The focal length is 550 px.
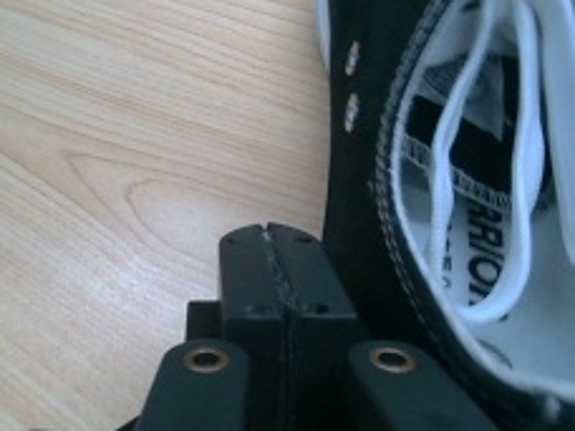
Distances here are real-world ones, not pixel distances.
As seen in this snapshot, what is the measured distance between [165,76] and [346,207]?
0.12 metres

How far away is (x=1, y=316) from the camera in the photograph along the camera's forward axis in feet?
0.49

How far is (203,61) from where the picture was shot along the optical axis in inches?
8.53

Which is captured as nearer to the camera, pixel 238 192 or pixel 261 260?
pixel 261 260

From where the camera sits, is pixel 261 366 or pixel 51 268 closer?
pixel 261 366

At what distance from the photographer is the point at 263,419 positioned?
0.253ft

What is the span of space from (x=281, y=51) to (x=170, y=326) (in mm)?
123

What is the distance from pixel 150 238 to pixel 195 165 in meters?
0.03

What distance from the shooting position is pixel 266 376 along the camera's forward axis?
7.7 centimetres

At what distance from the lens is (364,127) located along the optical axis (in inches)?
4.86

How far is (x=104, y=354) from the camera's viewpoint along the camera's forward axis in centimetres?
14.3

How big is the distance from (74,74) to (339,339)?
0.586 feet

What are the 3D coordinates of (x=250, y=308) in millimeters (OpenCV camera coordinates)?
(-6, 14, 80)

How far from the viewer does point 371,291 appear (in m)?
0.10

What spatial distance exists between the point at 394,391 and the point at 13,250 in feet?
0.45

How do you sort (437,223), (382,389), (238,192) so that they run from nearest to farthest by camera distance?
(382,389) → (437,223) → (238,192)

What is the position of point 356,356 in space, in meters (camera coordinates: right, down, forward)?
(0.009, 0.019, 0.073)

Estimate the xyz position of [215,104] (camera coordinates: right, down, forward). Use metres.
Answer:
(-0.027, -0.041, 0.202)

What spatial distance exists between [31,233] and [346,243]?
0.348 feet

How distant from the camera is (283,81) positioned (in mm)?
209

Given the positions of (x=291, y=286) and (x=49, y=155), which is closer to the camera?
(x=291, y=286)

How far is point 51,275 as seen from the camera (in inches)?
6.18

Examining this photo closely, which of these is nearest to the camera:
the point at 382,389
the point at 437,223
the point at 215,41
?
the point at 382,389
